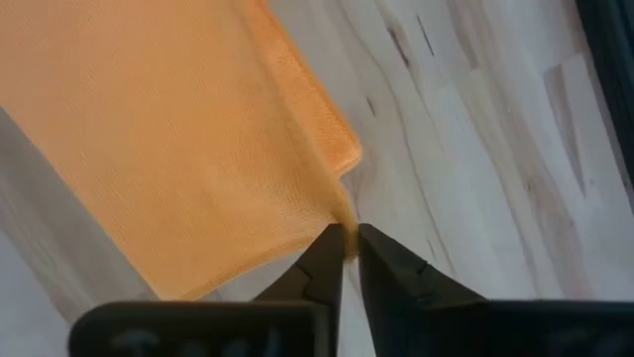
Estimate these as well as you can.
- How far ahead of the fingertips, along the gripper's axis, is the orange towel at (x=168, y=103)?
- 2.8 inches more.
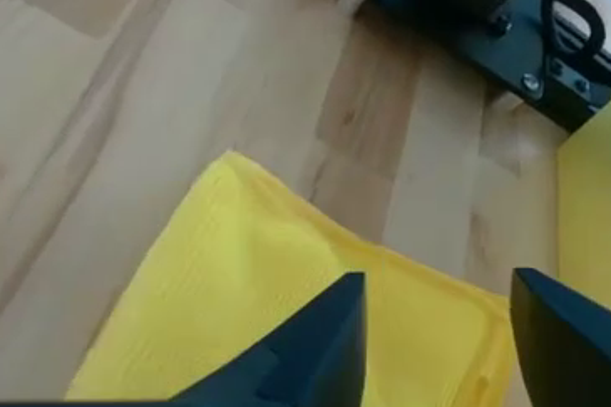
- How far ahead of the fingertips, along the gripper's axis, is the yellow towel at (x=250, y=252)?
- 3.2 inches more.
